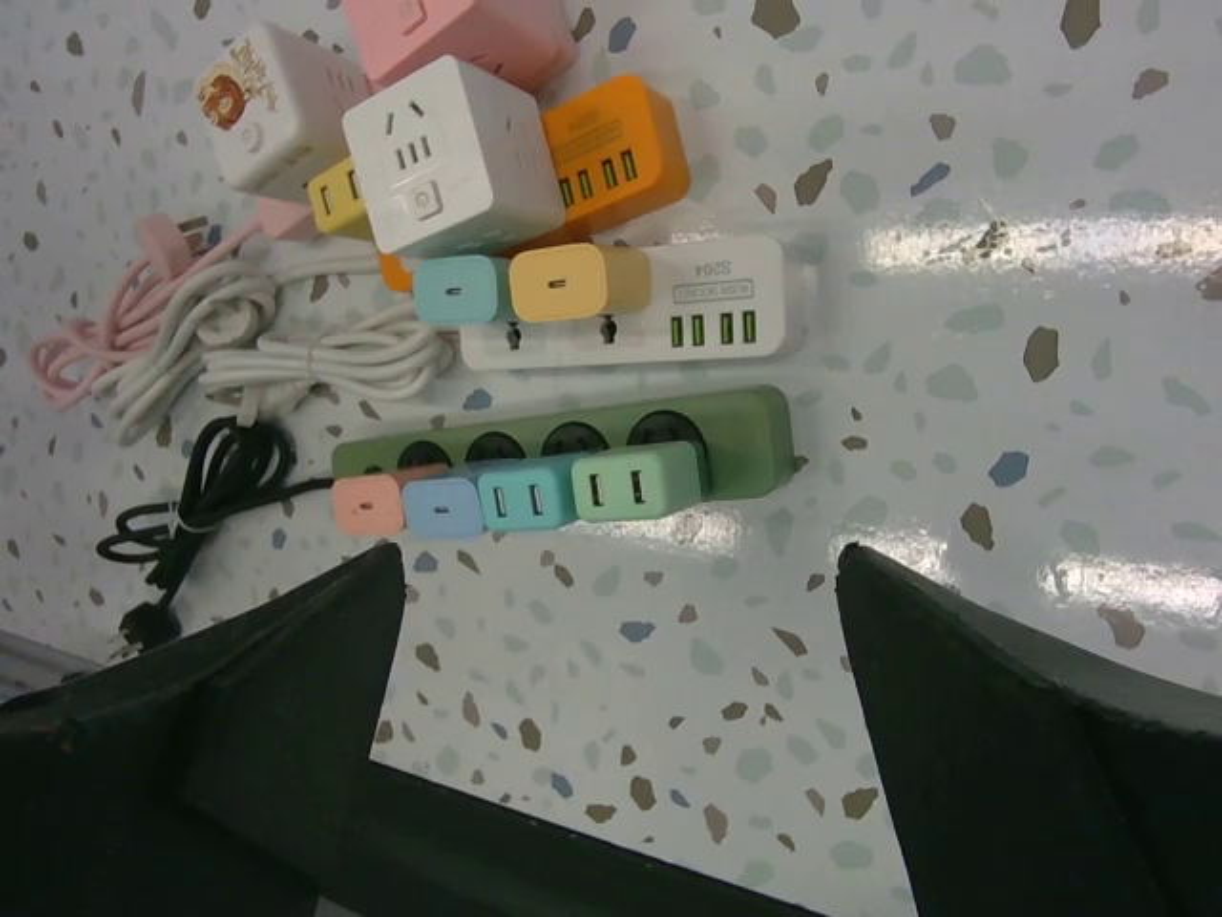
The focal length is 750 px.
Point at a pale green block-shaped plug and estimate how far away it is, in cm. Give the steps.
Position in the image: (638, 482)
Opposite edges: (575, 489), (705, 476)
Size in pixels = √((705 − 575)² + (489 − 476)²) = 131 px
Actual size ≈ 5.2 cm
Distance from the camera = focal length × actual size ÷ size in pixels = 750 × 5.2 ÷ 131 = 29.8 cm
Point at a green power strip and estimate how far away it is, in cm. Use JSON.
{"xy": [745, 425], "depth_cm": 30.8}
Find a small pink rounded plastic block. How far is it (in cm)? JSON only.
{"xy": [520, 39], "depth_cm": 30.6}
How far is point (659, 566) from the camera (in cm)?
36.8
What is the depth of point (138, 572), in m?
0.557
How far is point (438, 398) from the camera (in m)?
0.412
